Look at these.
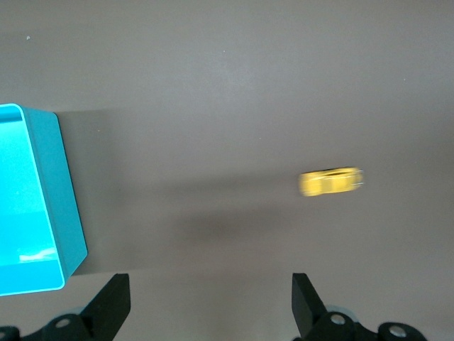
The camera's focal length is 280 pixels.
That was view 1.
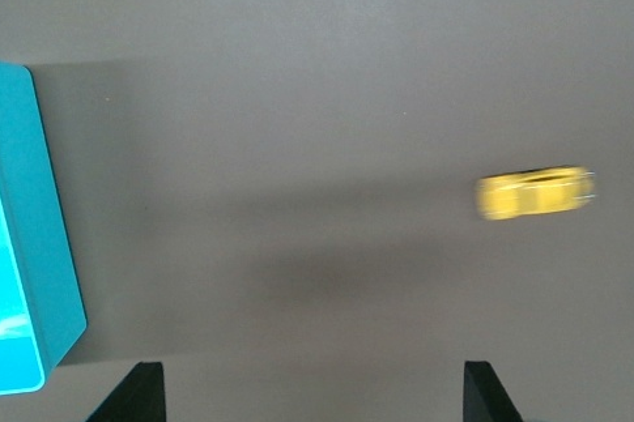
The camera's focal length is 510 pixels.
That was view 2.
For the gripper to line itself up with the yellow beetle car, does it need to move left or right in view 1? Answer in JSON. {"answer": "right"}
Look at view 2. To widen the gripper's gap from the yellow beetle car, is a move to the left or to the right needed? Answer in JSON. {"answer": "left"}
